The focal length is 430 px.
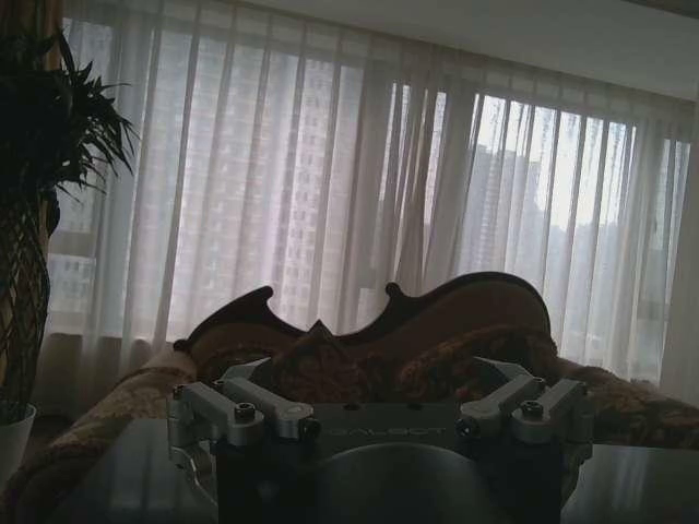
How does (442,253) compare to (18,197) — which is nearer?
(18,197)

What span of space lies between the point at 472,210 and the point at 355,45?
116.9 centimetres

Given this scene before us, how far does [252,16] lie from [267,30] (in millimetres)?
98

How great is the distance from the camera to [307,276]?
2413 mm

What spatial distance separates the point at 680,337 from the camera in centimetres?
219.0

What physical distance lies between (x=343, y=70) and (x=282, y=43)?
36.1 centimetres

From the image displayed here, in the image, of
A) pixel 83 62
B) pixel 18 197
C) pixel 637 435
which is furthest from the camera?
pixel 83 62

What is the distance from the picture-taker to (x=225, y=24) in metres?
2.285

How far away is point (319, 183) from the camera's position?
2.409 m

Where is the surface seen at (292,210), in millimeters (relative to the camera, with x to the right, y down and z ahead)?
(-326, -299, 2386)

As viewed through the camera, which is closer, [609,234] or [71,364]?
[71,364]

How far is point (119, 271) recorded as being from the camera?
2.241 metres

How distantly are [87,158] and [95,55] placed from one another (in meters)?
0.683

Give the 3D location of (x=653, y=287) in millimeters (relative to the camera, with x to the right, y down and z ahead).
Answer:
(2025, 161, 2840)

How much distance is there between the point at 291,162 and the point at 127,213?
2.964 ft

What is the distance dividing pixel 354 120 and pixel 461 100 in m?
0.680

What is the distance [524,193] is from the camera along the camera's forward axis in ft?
8.741

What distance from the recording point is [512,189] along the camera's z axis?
265.0cm

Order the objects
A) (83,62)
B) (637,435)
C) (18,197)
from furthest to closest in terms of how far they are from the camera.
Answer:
1. (83,62)
2. (18,197)
3. (637,435)

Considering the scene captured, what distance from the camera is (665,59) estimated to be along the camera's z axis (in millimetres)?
2098

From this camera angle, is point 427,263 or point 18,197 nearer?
point 18,197

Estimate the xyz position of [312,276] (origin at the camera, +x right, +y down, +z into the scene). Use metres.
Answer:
(-0.214, 0.071, 2.418)

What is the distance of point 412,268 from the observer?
2506mm
